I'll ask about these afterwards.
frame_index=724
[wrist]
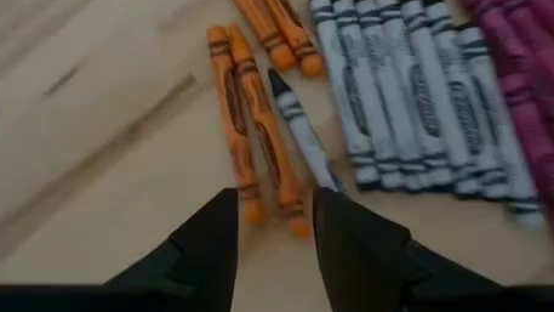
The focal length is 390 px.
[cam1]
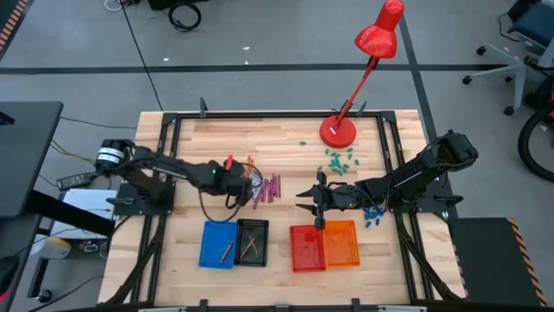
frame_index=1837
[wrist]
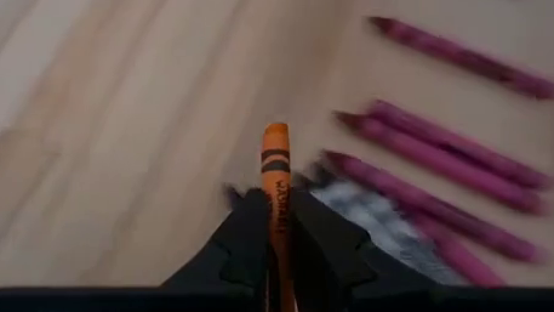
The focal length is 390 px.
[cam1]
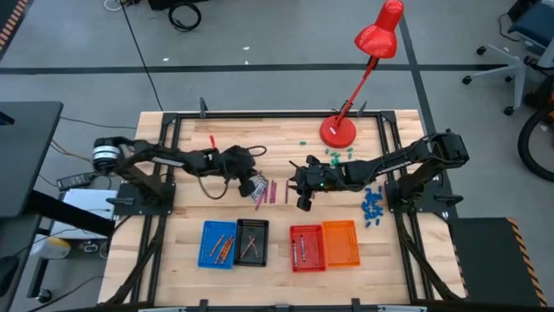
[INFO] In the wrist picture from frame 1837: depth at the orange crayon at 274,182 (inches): 4.2
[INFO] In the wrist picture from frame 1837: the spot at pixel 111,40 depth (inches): 6.8
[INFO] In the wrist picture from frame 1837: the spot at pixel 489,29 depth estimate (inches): 7.9
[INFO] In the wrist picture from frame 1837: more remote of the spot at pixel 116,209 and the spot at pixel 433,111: spot at pixel 433,111
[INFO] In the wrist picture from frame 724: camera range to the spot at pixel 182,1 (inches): 6.8
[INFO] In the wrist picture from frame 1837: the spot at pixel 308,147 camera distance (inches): 6.6
